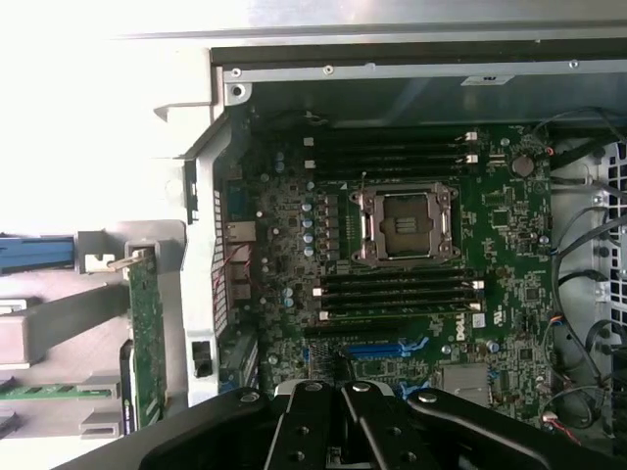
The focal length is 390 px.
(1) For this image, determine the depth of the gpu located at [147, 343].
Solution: 12.4in
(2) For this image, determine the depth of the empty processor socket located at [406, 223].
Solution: 14.2in
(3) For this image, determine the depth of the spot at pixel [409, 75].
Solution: 8.3in
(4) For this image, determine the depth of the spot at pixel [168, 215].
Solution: 14.7in
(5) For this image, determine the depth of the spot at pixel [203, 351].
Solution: 8.3in
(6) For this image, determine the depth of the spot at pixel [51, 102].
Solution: 14.5in
